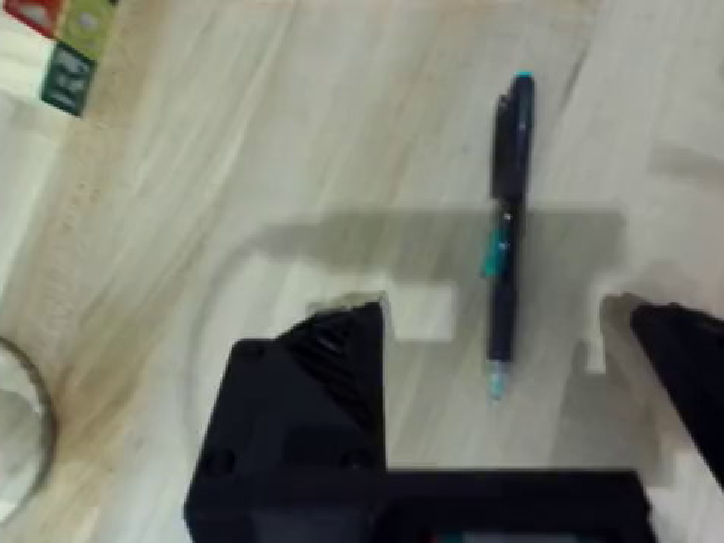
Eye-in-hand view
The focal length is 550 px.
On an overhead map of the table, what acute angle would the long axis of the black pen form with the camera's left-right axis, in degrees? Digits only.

85

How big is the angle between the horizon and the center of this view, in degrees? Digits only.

80

